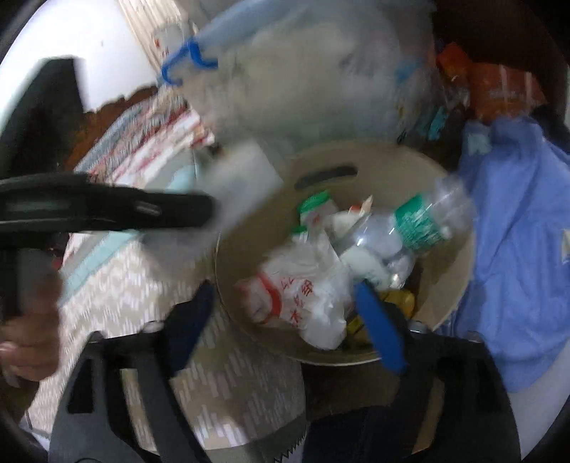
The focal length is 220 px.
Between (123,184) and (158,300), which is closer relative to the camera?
(158,300)

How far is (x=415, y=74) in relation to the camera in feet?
0.79

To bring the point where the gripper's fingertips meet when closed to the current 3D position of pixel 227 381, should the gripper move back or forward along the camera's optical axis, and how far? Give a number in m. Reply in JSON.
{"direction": "back", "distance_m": 0.023}

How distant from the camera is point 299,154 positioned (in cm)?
24.0

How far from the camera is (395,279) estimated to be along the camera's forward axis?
144mm

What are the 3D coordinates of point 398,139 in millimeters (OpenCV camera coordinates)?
(175, -139, 287)

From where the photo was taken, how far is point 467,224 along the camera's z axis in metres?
0.11

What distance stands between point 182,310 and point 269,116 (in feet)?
0.85

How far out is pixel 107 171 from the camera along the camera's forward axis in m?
1.07

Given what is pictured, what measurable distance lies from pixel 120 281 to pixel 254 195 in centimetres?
22.5

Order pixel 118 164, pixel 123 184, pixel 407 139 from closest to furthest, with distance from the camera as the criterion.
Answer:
pixel 407 139 → pixel 123 184 → pixel 118 164

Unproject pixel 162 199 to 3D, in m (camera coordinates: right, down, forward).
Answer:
(-0.055, -0.013, 0.088)

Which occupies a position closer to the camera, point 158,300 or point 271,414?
point 271,414

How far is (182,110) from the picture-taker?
1.17 m

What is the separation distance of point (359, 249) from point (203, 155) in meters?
0.35

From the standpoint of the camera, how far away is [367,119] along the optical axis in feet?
0.71

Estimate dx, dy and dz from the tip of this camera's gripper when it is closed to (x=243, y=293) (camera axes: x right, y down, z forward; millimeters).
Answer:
(-34, 15, 39)

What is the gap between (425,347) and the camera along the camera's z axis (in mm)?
63

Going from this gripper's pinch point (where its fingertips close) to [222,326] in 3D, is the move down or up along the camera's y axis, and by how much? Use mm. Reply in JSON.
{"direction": "down", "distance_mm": 30}

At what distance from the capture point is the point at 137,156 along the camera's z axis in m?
1.01

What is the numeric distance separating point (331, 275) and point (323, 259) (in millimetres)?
15

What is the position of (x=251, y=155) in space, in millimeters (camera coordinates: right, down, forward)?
(-20, -45, 127)

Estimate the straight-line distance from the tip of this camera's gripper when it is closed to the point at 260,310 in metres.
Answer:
0.04

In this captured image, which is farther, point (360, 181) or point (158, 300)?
point (360, 181)

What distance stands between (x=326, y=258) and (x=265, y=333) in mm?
71

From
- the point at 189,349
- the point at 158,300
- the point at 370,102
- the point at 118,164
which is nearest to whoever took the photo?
the point at 189,349

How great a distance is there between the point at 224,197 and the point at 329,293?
9.5 centimetres
